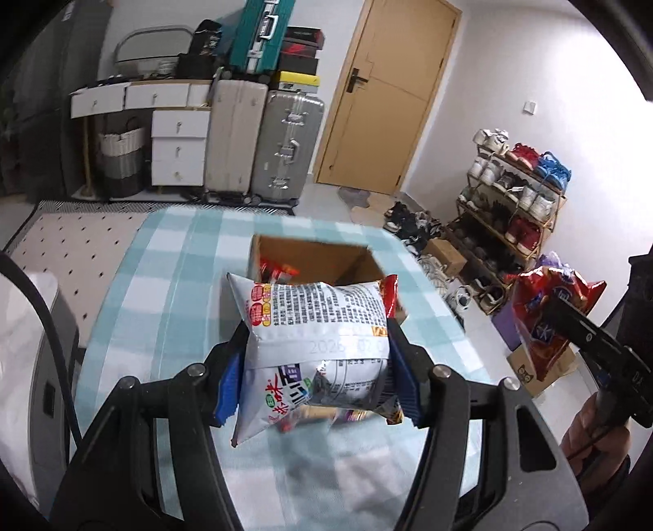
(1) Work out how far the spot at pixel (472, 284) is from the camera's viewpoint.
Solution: 175.0cm.
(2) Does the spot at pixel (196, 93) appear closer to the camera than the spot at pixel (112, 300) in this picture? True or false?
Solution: False.
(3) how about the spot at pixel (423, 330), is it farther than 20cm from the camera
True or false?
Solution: True.
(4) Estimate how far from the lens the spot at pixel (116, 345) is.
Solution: 29.1cm.
